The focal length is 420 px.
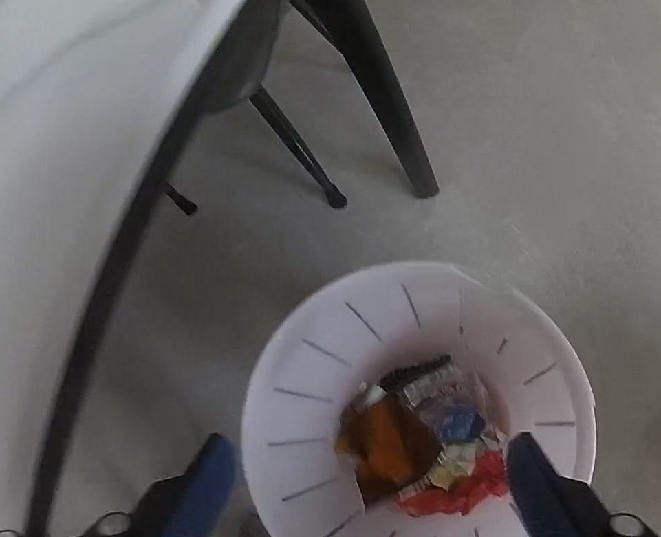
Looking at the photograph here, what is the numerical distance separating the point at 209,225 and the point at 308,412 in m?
0.807

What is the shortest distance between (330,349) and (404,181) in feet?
2.118

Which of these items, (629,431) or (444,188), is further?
(444,188)

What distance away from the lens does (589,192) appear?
0.784 metres

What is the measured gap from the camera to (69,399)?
0.098 metres

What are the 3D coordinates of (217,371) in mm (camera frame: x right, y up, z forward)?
(-262, -230, 933)

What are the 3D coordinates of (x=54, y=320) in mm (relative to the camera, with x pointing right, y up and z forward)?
(-73, -11, 94)

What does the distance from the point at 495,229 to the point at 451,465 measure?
1.892 feet

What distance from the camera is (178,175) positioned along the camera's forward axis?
3.908 ft

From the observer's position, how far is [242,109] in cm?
119.4

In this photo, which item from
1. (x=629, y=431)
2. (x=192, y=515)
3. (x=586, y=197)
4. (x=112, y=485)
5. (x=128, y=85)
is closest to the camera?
(x=192, y=515)

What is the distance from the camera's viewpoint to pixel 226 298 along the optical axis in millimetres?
985

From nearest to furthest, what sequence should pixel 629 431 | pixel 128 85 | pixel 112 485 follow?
pixel 128 85
pixel 629 431
pixel 112 485

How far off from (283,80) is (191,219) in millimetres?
490

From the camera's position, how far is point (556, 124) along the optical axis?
861 millimetres

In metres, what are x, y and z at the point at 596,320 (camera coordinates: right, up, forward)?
(0.508, -0.085, 0.699)

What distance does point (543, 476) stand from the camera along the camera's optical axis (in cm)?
8.1

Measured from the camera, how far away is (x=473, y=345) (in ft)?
1.281

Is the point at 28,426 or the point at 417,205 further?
the point at 417,205

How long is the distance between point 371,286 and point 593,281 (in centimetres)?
63.0

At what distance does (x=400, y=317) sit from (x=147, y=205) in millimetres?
293

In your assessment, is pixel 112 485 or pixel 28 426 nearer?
pixel 28 426

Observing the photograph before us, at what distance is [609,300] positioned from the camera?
702 mm
